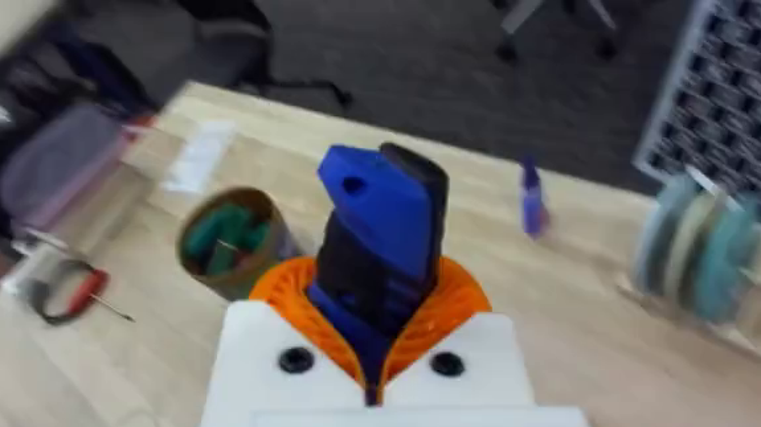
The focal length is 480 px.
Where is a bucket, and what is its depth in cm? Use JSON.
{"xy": [229, 238], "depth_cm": 62.3}
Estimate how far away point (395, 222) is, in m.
0.157
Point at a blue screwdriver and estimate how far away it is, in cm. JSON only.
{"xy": [381, 226], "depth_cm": 15.8}
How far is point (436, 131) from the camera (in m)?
2.003
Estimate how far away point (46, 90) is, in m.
2.346
